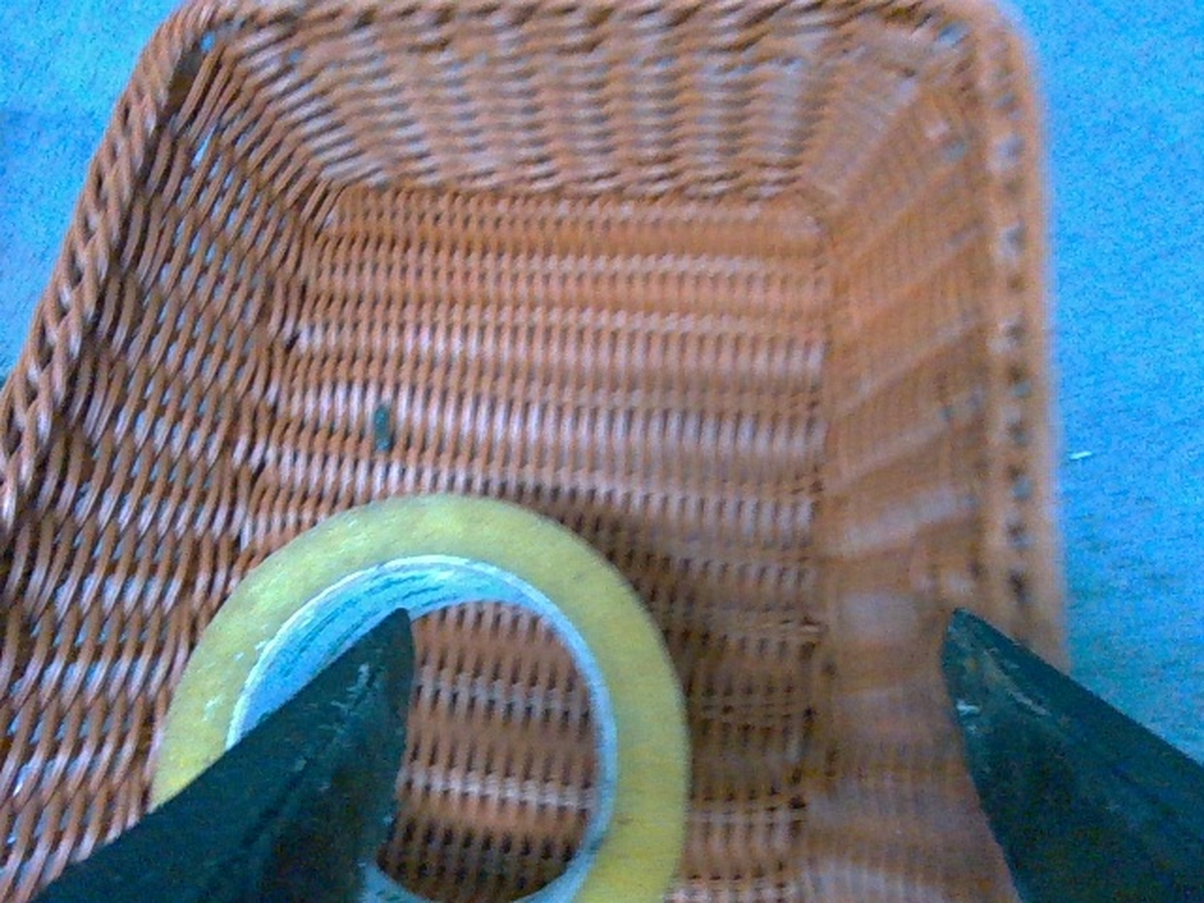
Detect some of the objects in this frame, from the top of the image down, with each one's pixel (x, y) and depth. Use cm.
brown wicker basket: [744, 300], 22.8 cm
yellow tape roll: [634, 855], 13.7 cm

